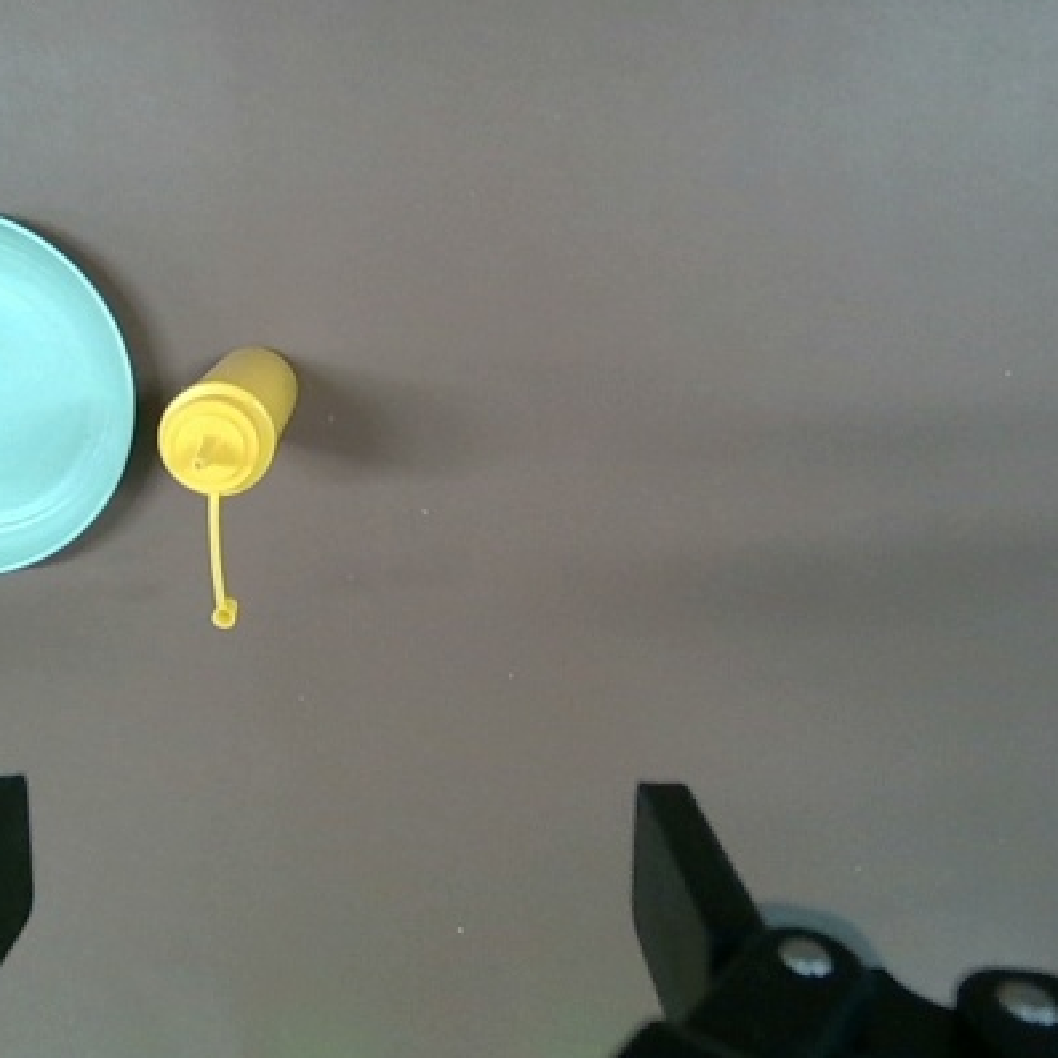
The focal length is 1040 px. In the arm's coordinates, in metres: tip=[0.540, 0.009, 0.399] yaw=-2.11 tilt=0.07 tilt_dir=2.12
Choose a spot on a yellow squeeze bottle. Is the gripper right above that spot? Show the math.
Yellow squeeze bottle: at (222, 425)
Spot straight below the gripper: (406, 405)
Offset right in the picture ~ -0.069 m
Offset up in the picture ~ 0.016 m
Picture right, in the arm's axes = (cos(yaw), sin(yaw)) = (cos(-2.11), sin(-2.11)) = (-0.513, -0.858)
Picture up, in the arm's axes = (-sin(yaw), cos(yaw)) = (0.858, -0.513)
Move = offset right * picture right + offset up * picture up = -0.069 * (-0.513, -0.858) + 0.016 * (0.858, -0.513) = (0.049, 0.051) m
Goal = tip + move = (0.540, 0.009) + (0.049, 0.051) = (0.589, 0.060) m
Length of the move = sqrt(0.049**2 + 0.051**2) = 0.071 m
Lined up (within 0.02 m)? 0.071 >= 0.02, so no
